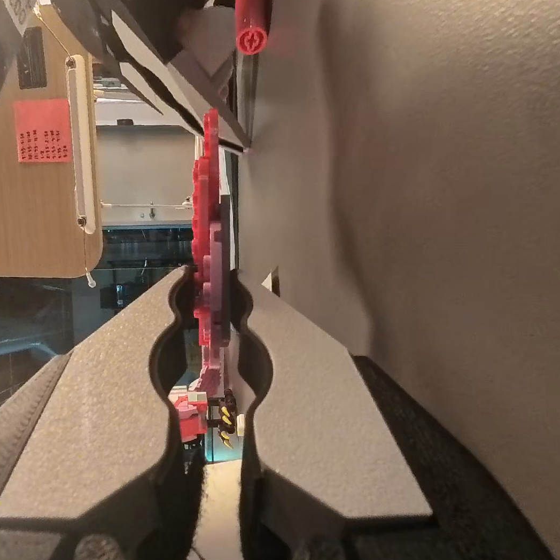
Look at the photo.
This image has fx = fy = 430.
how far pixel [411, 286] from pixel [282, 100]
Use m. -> 0.136 m
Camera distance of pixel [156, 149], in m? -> 4.241 m
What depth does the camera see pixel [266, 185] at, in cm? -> 23.4 cm
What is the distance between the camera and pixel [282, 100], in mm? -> 204 mm
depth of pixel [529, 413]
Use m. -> 0.069 m
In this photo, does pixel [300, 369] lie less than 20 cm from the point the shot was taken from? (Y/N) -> Y
